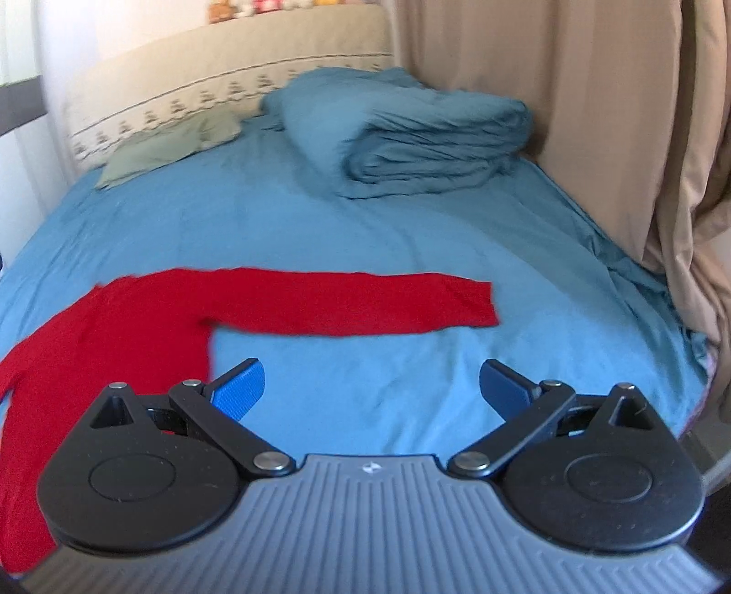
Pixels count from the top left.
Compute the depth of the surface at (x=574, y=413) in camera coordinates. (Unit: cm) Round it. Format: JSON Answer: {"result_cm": 8}
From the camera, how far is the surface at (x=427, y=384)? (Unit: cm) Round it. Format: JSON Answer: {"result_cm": 37}
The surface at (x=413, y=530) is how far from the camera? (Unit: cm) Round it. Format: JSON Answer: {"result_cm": 4}
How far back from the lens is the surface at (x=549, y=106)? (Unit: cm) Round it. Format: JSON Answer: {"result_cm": 63}
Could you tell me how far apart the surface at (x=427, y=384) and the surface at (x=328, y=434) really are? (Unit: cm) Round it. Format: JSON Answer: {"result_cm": 12}
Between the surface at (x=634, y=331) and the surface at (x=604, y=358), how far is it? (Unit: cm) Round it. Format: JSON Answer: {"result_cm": 9}
